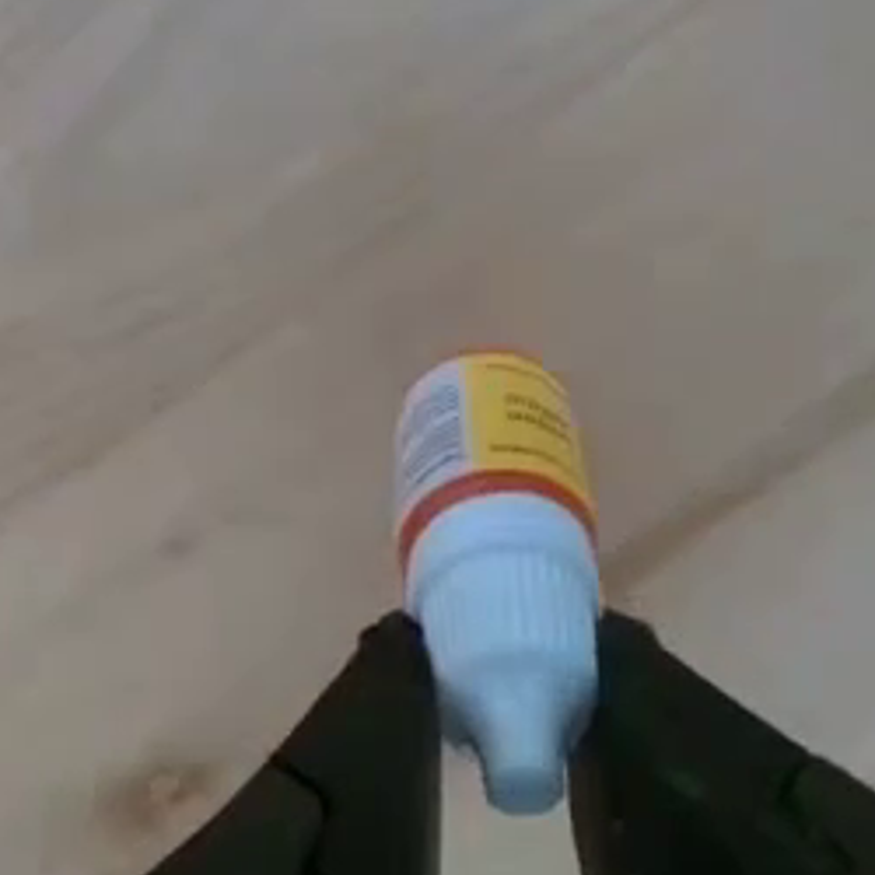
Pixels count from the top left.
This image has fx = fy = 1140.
Where in 3D space is the small white-capped bottle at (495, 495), relative to the camera? Use the camera axes x right, y down, z forward and give the answer in mm.

(10, 4, 104)

